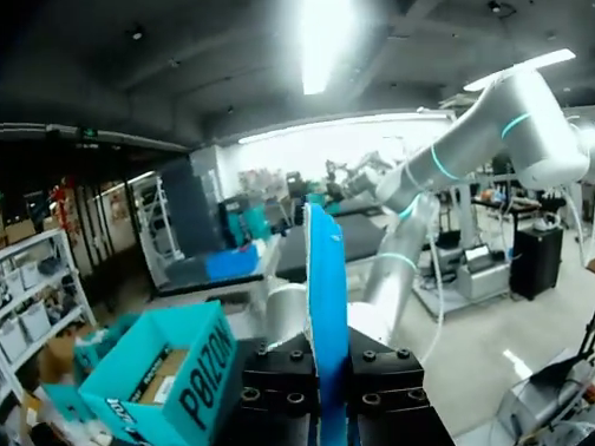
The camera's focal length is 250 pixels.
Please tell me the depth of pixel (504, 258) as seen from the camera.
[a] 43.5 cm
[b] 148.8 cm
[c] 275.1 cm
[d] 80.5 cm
[b]

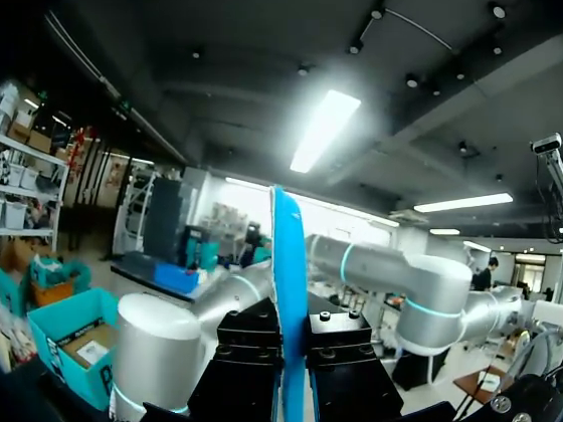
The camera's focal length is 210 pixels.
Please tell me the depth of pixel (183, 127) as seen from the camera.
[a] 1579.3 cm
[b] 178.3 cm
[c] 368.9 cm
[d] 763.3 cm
[c]

